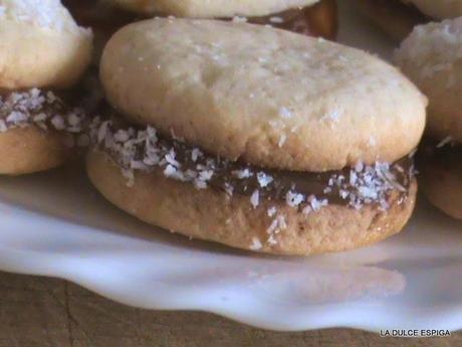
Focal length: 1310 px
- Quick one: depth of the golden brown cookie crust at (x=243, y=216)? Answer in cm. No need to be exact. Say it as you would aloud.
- nineteen centimetres
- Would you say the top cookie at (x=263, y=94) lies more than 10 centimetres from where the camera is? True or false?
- true
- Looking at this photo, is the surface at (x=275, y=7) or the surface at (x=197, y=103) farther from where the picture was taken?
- the surface at (x=275, y=7)
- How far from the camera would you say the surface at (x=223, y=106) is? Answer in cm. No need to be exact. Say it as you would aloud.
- nineteen centimetres
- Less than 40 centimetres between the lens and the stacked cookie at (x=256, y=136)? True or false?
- true
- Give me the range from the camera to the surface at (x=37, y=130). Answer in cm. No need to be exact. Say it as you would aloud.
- twenty-one centimetres
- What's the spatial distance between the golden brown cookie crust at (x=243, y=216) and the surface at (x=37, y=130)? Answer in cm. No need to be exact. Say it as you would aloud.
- four centimetres
